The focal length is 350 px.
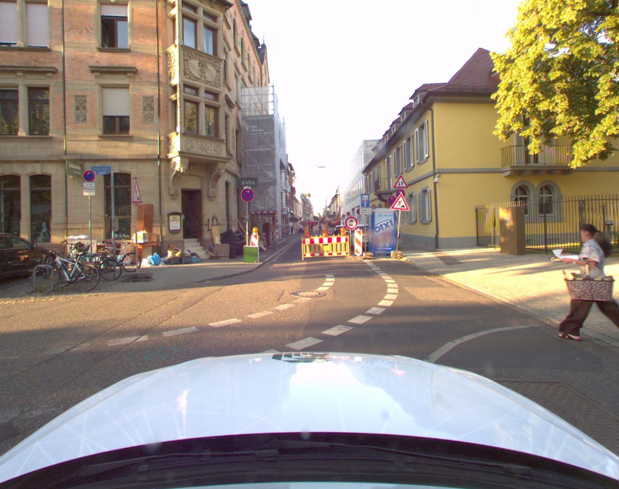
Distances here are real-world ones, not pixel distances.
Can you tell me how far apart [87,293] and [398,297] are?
24.2 feet

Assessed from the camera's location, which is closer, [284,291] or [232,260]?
[284,291]

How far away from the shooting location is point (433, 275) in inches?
430

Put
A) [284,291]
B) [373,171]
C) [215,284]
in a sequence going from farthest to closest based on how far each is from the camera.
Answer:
[373,171] > [215,284] > [284,291]

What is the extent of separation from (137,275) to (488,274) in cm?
1010

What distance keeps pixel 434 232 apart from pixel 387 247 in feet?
12.5

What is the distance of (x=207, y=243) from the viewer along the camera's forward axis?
1648 centimetres

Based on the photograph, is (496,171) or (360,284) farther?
(496,171)

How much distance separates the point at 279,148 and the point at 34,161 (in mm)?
14396

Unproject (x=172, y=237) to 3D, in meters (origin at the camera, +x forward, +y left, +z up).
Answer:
(15.24, 6.08, 0.30)

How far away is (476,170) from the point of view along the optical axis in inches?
725

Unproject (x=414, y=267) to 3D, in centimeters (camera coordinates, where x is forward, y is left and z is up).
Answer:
(1270, -372, -78)

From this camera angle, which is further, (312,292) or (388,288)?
(388,288)

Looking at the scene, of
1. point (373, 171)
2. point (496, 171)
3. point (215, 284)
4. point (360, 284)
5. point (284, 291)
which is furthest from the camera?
point (373, 171)

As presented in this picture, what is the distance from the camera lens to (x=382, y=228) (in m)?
17.0

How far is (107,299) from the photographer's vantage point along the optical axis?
306 inches

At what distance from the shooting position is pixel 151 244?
580 inches

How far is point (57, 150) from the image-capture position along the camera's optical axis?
46.7ft

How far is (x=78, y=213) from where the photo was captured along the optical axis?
1440cm

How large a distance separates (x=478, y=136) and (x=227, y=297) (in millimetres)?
16629

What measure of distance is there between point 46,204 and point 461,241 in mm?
20163

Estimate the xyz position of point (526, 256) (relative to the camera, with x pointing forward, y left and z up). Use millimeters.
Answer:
(13480, -8072, -422)

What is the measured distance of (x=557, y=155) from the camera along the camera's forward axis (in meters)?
19.0
